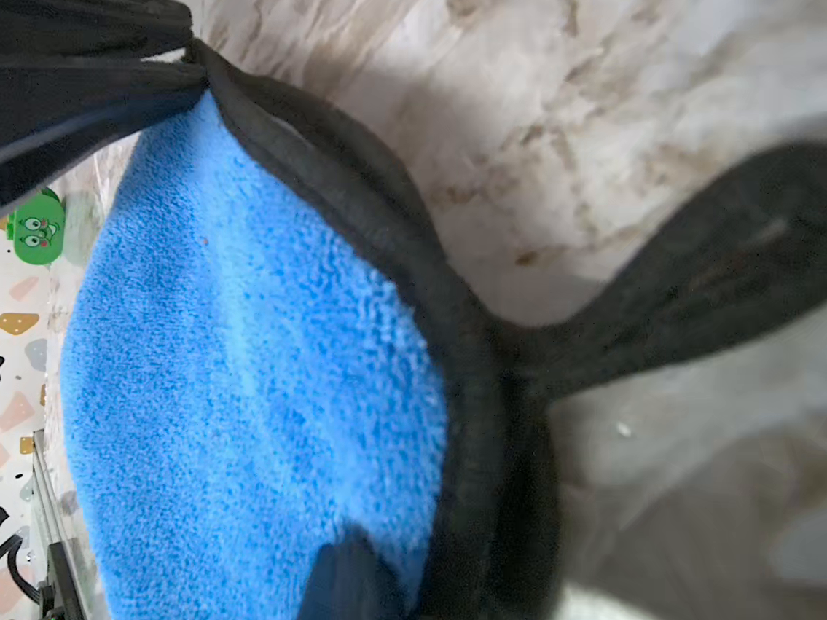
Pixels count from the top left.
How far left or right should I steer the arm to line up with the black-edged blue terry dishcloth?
left by 0.023 metres
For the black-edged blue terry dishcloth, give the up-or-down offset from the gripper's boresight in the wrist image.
up by 0.019 metres
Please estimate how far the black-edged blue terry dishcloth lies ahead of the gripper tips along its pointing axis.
approx. 0.025 metres
